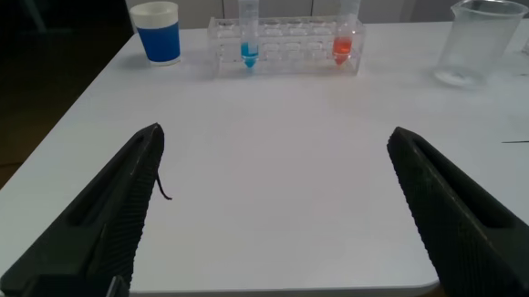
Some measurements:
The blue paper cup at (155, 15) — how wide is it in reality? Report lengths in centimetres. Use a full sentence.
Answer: A gripper closing on the blue paper cup at (155, 15) needs an opening of about 6.2cm.
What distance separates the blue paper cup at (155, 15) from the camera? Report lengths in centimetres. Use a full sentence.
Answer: The picture puts the blue paper cup at (155, 15) at a depth of 45.8cm.
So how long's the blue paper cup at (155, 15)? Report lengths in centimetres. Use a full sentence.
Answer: The estimate for the length of the blue paper cup at (155, 15) is 10.8cm.
